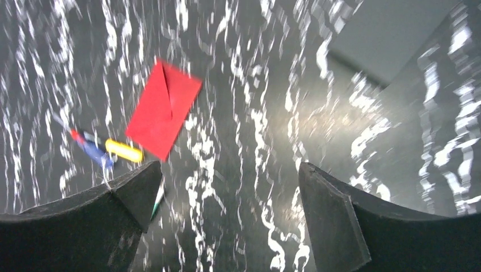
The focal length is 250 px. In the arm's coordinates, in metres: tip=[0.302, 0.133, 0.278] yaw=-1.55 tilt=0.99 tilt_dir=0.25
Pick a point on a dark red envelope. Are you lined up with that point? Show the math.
Dark red envelope: at (172, 88)
Where the gripper would land, going straight down: (288, 160)
Gap right in the picture: about -0.209 m
Gap up in the picture: about 0.135 m
Picture right, in the arm's axes = (cos(yaw), sin(yaw)) = (cos(-1.55), sin(-1.55)) = (0.021, -1.000)
Picture up, in the arm's axes = (-sin(yaw), cos(yaw)) = (1.000, 0.021)
Move = gap right * picture right + gap up * picture up = -0.209 * (0.021, -1.000) + 0.135 * (1.000, 0.021) = (0.131, 0.212) m
New position = tip + move = (0.302, 0.133) + (0.131, 0.212) = (0.433, 0.345) m
Distance to move = sqrt(0.131^2 + 0.212^2) = 0.249 m
Lined up (within 0.02 m)? 0.249 >= 0.02, so no
